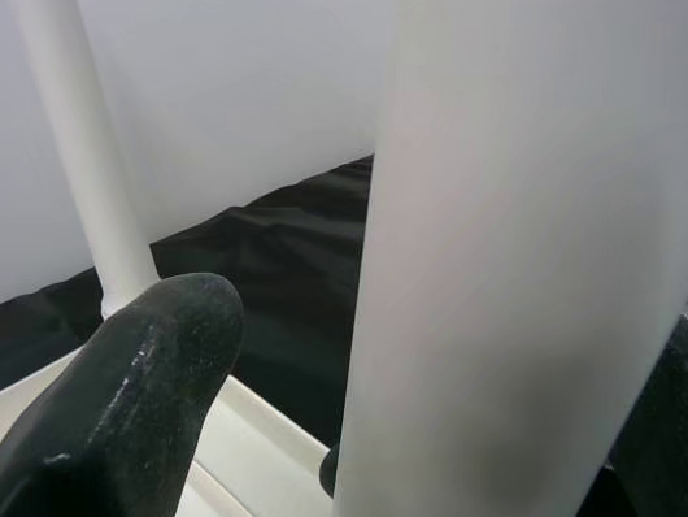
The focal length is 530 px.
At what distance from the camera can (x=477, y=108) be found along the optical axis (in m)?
0.060

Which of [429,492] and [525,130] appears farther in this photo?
[429,492]

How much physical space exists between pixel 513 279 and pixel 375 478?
44 mm

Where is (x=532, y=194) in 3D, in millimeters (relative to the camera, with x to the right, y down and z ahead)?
(21, -7, 60)

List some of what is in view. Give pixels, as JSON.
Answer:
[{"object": "white table leg", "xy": [539, 239]}]

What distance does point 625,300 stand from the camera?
0.214 feet

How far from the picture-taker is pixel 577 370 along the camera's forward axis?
0.068 m

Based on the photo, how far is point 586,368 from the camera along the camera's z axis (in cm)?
6.8

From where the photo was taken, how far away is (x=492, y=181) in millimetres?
61

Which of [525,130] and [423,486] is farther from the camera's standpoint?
[423,486]

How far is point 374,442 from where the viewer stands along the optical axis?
8.5 cm

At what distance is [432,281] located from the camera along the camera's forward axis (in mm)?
69

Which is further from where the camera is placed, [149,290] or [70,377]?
[149,290]

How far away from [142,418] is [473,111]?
0.053 meters

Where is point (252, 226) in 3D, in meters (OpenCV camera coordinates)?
(-0.103, -0.036, 0.588)

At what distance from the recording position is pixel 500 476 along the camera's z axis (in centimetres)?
7.5

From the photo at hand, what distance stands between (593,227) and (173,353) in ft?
0.182
